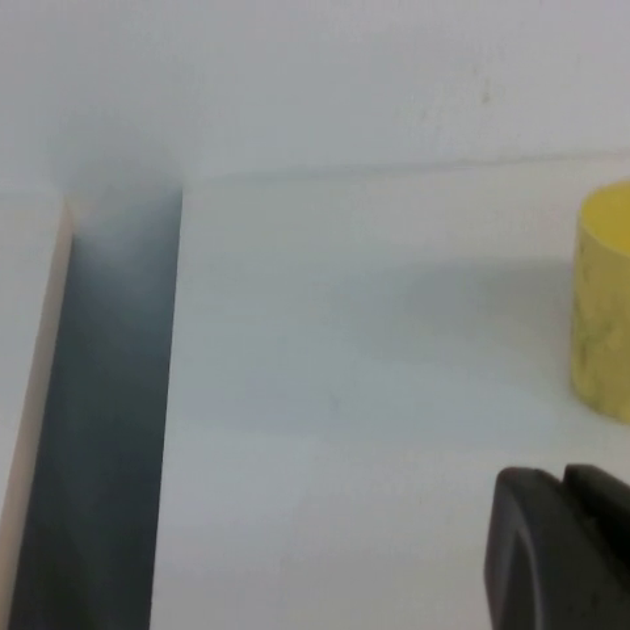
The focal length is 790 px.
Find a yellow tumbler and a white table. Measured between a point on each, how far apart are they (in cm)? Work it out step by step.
Yellow tumbler: at (620, 299), depth ≈ 34.1 cm
White table: at (351, 395), depth ≈ 40.7 cm
Offset in the image plane ≈ 11.5 cm
Depth offset = 40.7 − 34.1 = 6.6 cm
Distance = √(offset in the image plane² + depth offset²) = √(11.5² + 6.6²) = 13.3 cm
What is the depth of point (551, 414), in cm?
38.4
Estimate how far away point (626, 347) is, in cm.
35.2
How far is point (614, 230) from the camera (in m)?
0.381
